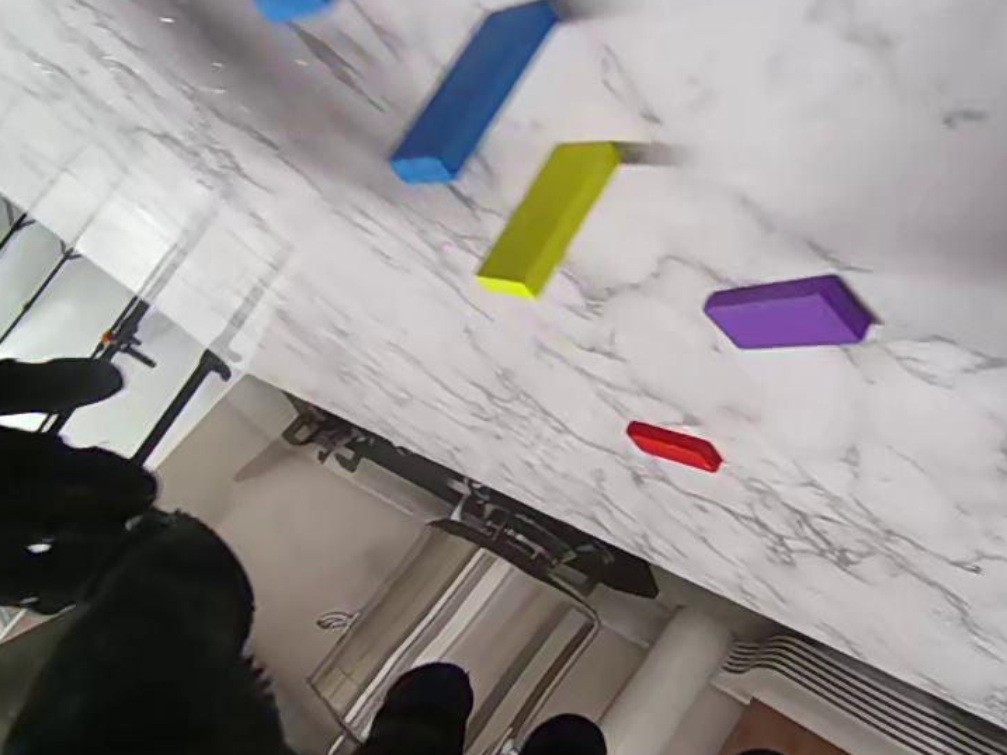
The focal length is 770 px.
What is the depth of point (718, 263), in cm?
21.0
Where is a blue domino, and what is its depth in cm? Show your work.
Pixel: (437, 145)
Edge pixels: (412, 183), (532, 1)
Apparent size = √((532 - 412)² + (183 - 1)²) = 218 px
Actual size ≈ 4.6 cm
Distance = focal length × actual size / apparent size = 770 × 4.6 / 218 = 16.2 cm
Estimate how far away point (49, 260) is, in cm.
432.7
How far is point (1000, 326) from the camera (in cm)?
17.1
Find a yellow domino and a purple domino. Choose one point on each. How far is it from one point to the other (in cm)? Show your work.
Yellow domino: pixel (542, 226), depth ≈ 19.0 cm
Purple domino: pixel (792, 313), depth ≈ 20.1 cm
Difference in the image plane ≈ 6.9 cm
Depth difference = 20.1 - 19.0 = 1.1 cm
Distance = √(difference in the image plane² + depth difference²) = √(6.9² + 1.1²) = 7.0 cm
